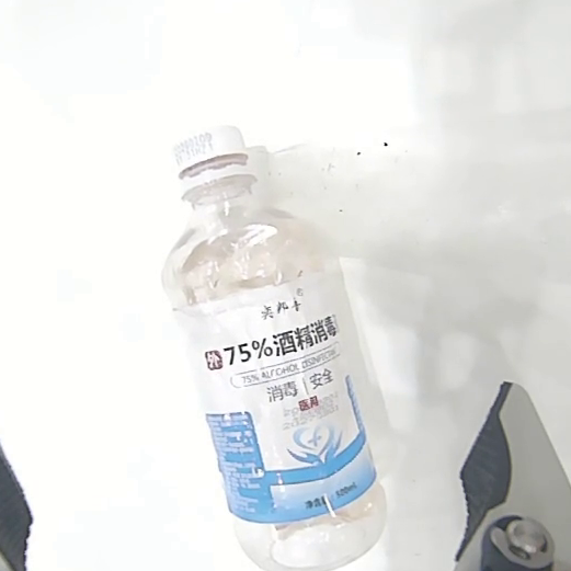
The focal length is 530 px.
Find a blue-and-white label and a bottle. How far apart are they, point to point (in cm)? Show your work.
Blue-and-white label: at (276, 358), depth ≈ 18.8 cm
Bottle: at (252, 283), depth ≈ 18.6 cm
Gap in the image plane ≈ 2.8 cm
Depth gap = 18.8 − 18.6 = 0.2 cm
Distance = √(gap in the image plane² + depth gap²) = √(2.8² + 0.2²) = 2.8 cm
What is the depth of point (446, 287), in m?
0.233
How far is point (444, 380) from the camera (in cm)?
24.1
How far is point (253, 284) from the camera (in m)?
0.186
